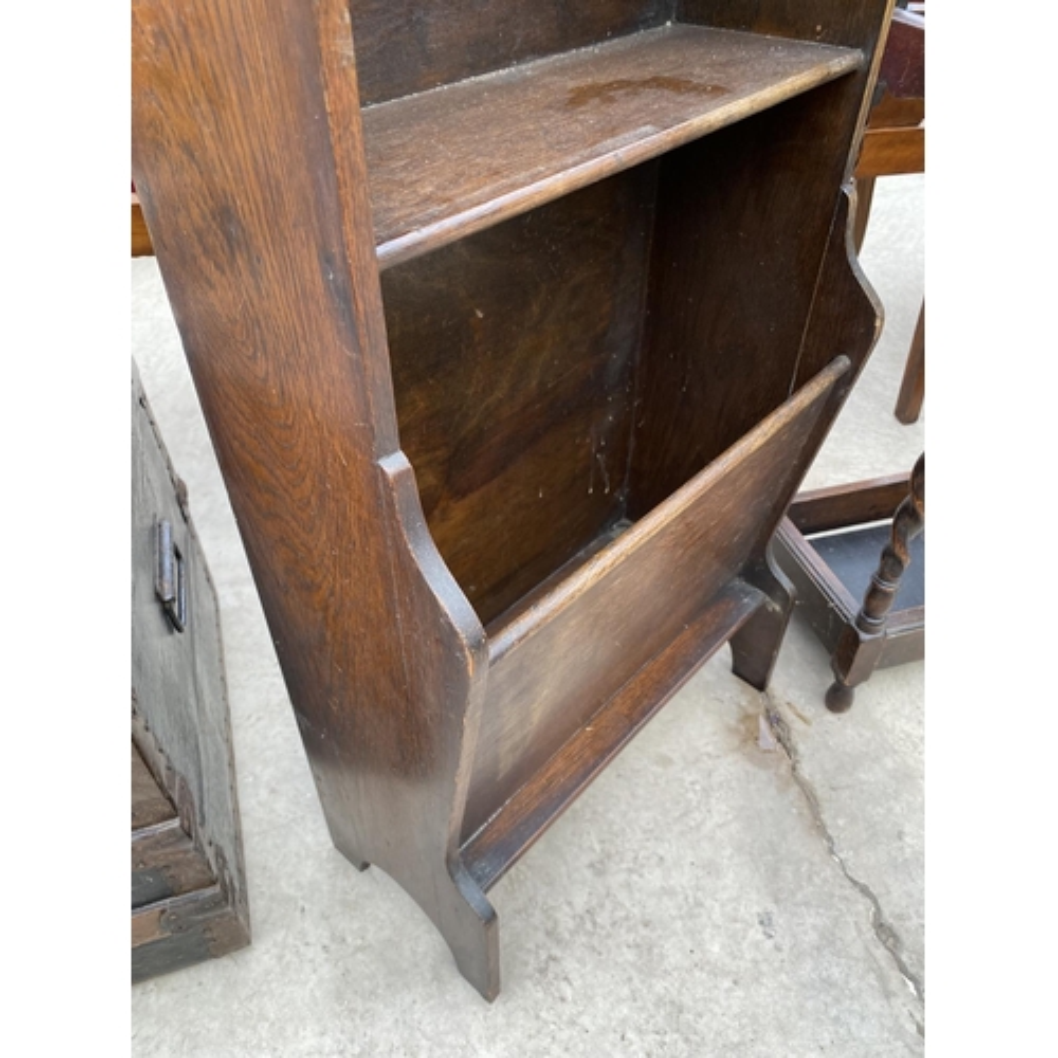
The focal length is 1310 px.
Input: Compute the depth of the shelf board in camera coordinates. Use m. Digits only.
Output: 1.182
